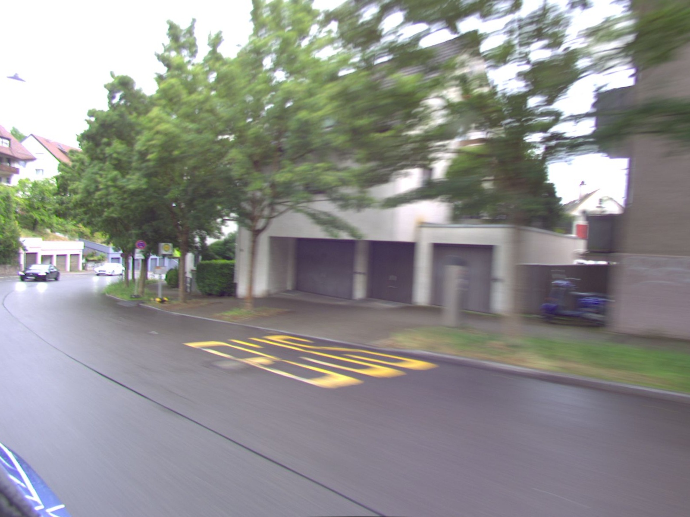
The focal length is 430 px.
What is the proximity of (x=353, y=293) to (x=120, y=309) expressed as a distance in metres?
9.67

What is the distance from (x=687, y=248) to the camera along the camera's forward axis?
8.56 meters

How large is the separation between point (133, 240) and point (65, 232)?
5512 cm

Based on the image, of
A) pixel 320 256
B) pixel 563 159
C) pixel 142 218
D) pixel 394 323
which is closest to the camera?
pixel 563 159

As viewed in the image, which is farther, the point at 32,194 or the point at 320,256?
the point at 32,194

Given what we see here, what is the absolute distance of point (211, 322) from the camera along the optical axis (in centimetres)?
1395

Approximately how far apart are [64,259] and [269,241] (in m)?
55.3

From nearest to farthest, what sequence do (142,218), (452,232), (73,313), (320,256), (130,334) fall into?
(130,334) < (452,232) < (73,313) < (320,256) < (142,218)

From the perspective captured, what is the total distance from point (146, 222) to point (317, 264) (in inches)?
340

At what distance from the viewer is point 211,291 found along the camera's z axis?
75.3 feet

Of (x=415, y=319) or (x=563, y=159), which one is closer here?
(x=563, y=159)

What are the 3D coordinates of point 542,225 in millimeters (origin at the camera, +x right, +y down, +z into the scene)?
(7066, -1160, 15136)

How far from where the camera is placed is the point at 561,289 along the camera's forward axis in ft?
35.5

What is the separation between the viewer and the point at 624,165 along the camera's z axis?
9410 millimetres

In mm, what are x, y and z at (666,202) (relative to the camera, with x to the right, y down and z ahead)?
(6774, -1153, 8808)

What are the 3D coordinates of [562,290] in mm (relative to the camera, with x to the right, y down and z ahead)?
(5981, 845, 11606)

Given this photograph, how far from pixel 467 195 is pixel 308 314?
7.19 m

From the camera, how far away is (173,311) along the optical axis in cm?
1706

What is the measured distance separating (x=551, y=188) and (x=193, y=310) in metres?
14.0

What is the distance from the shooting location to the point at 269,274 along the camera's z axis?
1963 cm

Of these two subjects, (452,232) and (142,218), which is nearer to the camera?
(452,232)

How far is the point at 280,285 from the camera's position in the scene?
2006cm

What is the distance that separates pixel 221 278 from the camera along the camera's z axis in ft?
73.3
